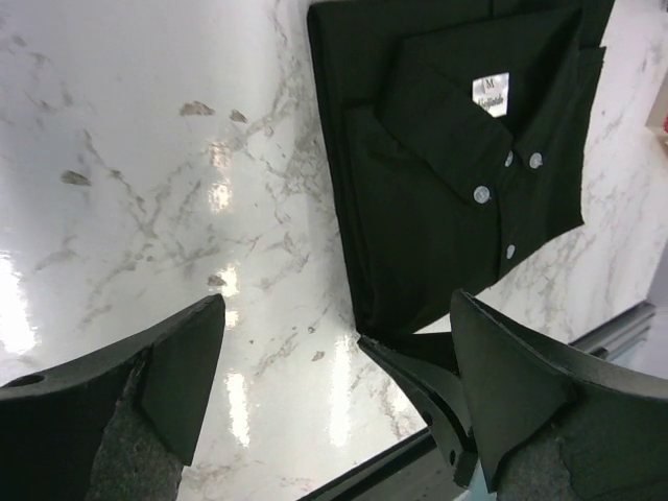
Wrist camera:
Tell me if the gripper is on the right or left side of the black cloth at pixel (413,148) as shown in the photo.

left

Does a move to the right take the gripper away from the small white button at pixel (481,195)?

no

